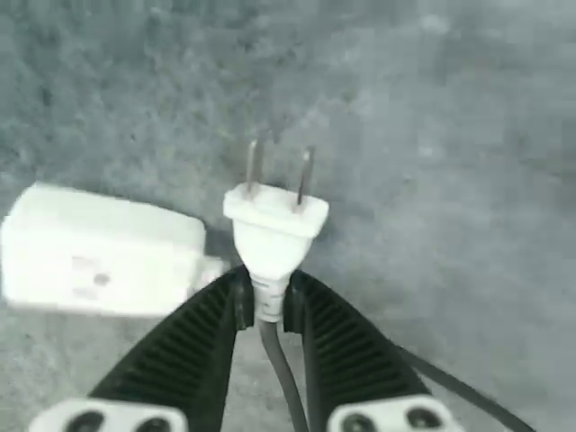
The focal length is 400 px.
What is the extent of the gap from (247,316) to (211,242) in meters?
0.03

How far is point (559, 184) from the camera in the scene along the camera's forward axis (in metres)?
0.10

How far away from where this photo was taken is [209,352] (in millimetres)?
92

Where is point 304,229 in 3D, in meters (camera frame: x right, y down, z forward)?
(0.002, 0.003, 0.101)

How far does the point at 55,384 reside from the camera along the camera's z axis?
0.18 m

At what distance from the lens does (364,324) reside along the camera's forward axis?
10.1cm

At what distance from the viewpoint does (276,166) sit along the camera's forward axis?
4.25 inches

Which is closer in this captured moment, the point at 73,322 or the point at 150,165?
the point at 150,165

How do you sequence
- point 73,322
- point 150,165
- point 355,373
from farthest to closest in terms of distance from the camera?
point 73,322 > point 150,165 > point 355,373

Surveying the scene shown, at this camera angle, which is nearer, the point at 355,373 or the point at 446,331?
the point at 355,373

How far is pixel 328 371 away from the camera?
0.289ft

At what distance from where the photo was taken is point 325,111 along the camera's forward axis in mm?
98

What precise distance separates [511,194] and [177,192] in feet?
0.29

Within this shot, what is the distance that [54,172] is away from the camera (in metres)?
0.12

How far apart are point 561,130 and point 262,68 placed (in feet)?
0.23

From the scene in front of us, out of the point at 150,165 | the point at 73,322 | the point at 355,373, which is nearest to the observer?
the point at 355,373

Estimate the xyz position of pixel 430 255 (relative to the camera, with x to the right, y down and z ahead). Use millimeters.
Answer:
(38, 11, 116)

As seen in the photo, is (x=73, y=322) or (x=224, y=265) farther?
(x=73, y=322)

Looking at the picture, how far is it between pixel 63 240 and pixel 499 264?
0.380 feet

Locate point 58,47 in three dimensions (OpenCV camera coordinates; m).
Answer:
(-0.058, -0.041, 0.099)

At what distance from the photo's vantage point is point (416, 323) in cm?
13.0

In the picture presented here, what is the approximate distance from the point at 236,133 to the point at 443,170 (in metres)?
0.05

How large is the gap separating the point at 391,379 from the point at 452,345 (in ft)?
0.19
